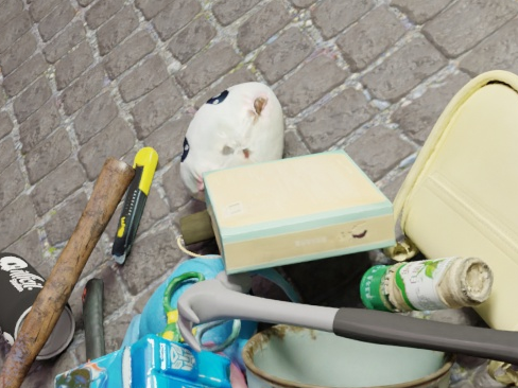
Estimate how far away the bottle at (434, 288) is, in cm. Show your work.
Edge pixels: (359, 290), (493, 279)
Physical size parallel to the image plane ≈ 10.4 cm
Size in pixels = sqrt((493 - 359)^2 + (290 - 279)^2) = 134 px
Focal length ≈ 970 px
Depth = focal length * physical size / size in pixels = 970 * 10.4 / 134 = 75.3 cm
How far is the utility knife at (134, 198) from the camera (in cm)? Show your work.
Edge pixels: (149, 146), (120, 265)
Physical size parallel to the image plane ≈ 14.4 cm
Size in pixels = sqrt((149 - 120)^2 + (265 - 146)^2) = 122 px
Depth = focal length * physical size / size in pixels = 970 * 14.4 / 122 = 114.5 cm
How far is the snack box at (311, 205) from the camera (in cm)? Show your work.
Edge pixels: (213, 230), (389, 200)
Physical size parallel to the image plane ≈ 16.1 cm
Size in pixels = sqrt((389 - 213)^2 + (230 - 200)^2) = 179 px
Depth = focal length * physical size / size in pixels = 970 * 16.1 / 179 = 87.2 cm
